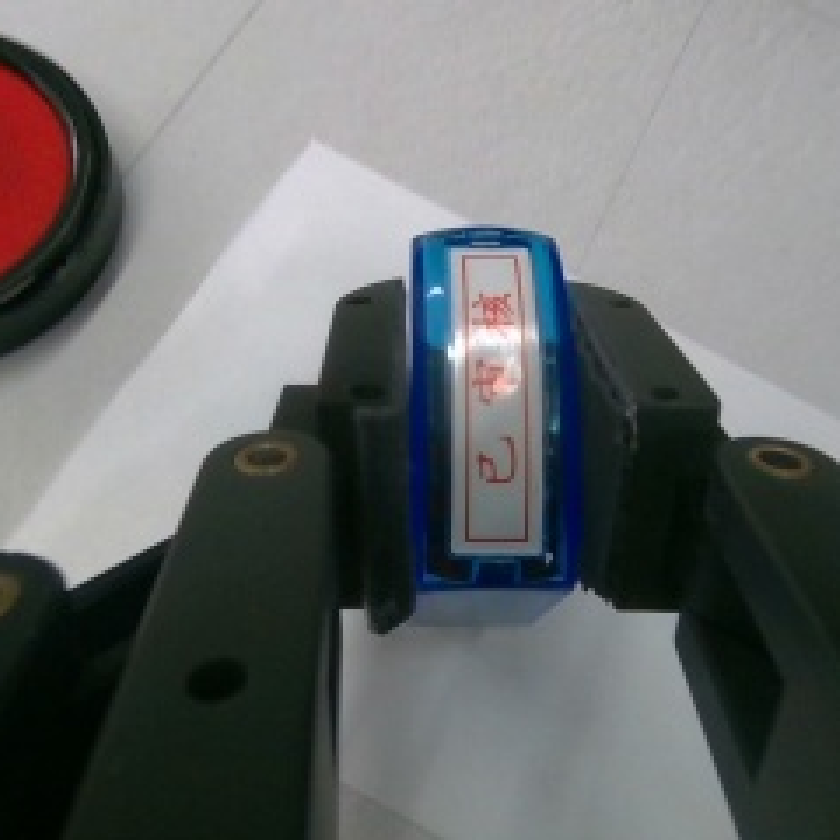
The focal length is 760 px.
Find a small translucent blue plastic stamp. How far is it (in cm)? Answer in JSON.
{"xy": [495, 376], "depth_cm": 10.0}
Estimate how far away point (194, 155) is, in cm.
15.7
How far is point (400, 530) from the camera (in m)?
0.092
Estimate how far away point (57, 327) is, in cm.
14.2
